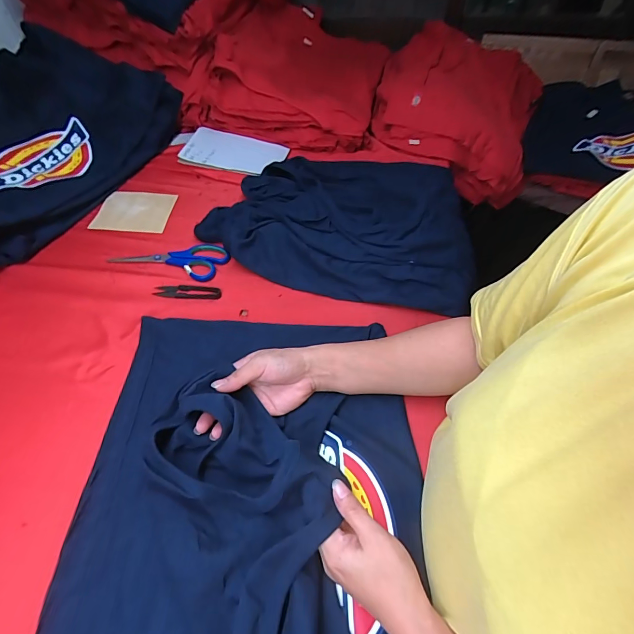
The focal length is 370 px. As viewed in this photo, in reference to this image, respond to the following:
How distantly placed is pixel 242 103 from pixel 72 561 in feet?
2.623

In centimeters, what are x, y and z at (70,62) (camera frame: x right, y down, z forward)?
(-45.9, -47.3, 67.9)

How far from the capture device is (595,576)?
0.174m

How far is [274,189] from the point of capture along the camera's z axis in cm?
63.5

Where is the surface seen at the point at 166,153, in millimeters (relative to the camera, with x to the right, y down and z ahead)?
(-314, -341, 761)

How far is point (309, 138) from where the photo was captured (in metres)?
0.758

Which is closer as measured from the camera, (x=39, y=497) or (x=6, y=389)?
(x=39, y=497)

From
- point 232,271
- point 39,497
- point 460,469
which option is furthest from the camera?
point 232,271

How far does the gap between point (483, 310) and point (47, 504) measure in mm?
494

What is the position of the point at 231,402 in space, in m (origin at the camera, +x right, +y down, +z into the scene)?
(-0.093, 0.092, 0.395)

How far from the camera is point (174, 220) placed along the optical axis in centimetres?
65.9

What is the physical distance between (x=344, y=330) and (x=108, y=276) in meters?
0.364

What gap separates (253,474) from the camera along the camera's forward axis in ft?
1.272

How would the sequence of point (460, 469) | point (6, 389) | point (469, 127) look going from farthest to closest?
point (469, 127)
point (6, 389)
point (460, 469)

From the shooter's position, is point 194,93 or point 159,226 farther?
point 194,93

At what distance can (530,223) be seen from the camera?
881 millimetres

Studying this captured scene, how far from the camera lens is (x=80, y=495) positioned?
38.4cm

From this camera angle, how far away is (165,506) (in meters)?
0.364

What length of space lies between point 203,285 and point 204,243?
8.7 centimetres

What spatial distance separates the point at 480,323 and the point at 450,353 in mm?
47

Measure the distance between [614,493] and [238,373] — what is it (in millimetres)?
327

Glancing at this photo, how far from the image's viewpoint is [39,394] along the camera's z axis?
17.56 inches

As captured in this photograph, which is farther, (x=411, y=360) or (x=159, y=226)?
(x=159, y=226)
